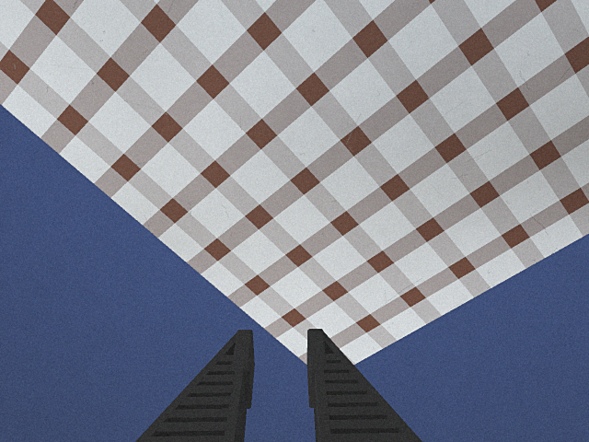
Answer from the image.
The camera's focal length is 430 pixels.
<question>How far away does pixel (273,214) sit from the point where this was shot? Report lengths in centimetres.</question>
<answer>26.4 centimetres</answer>
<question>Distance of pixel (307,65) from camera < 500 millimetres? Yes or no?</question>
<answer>Yes</answer>
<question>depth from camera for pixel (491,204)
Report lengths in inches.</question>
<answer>10.1 inches</answer>
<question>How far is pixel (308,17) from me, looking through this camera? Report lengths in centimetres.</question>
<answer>21.1 centimetres</answer>
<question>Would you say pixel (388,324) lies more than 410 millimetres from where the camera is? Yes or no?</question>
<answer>No</answer>
